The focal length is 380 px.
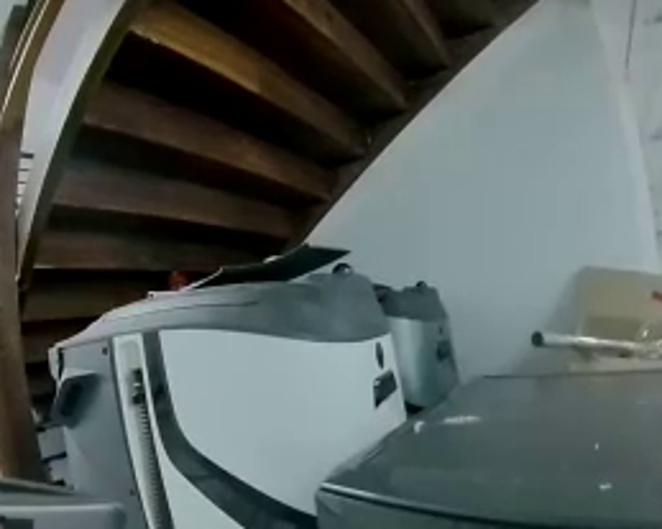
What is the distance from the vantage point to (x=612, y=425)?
0.987 ft

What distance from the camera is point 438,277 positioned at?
5.443 ft

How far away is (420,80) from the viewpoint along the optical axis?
1708 millimetres

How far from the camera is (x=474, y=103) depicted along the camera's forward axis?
5.369 ft

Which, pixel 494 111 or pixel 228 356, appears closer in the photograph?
pixel 228 356

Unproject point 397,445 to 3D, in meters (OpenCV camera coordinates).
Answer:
(0.065, 0.188, 0.367)

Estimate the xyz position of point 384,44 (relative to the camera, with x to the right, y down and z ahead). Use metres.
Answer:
(0.182, -0.885, 1.496)

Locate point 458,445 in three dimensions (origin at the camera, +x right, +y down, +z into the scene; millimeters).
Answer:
(123, 178, 336)

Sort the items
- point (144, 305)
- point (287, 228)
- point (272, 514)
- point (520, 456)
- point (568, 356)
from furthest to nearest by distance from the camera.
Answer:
point (287, 228) → point (568, 356) → point (144, 305) → point (272, 514) → point (520, 456)

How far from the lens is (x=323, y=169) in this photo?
6.102ft

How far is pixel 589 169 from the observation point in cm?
143.4

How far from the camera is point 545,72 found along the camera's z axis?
151.8 centimetres

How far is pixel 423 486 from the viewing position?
0.853 ft

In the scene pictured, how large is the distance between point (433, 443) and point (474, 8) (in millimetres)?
1757

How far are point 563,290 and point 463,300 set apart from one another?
437 millimetres

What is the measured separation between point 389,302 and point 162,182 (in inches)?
36.14

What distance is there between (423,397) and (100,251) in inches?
49.41

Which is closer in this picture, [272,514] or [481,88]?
[272,514]

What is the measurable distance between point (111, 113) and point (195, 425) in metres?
0.949

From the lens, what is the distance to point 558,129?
149.1cm

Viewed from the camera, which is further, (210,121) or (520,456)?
(210,121)

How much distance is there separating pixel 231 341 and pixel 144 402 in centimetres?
19.1

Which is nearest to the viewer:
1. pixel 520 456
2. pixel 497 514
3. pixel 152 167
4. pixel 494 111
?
pixel 497 514
